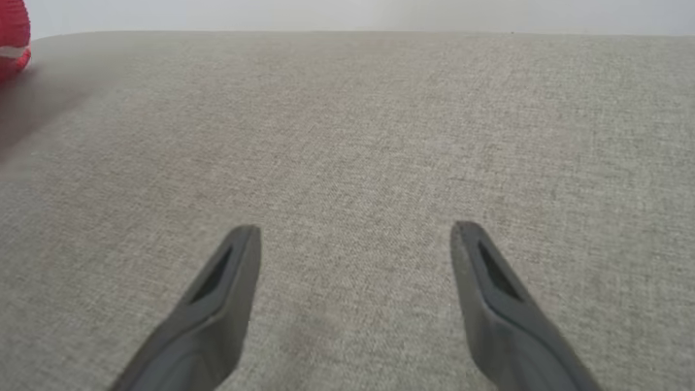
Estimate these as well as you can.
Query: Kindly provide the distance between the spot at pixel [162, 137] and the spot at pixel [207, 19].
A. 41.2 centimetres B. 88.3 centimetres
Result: A. 41.2 centimetres
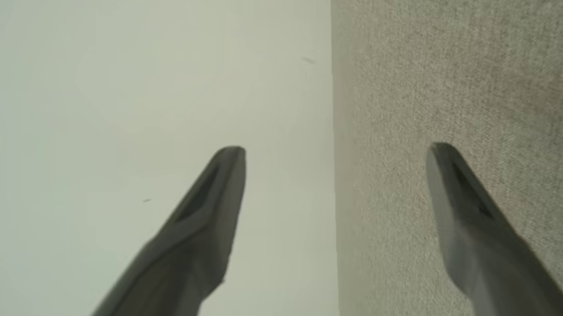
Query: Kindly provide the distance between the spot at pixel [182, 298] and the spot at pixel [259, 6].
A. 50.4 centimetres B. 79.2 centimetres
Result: A. 50.4 centimetres
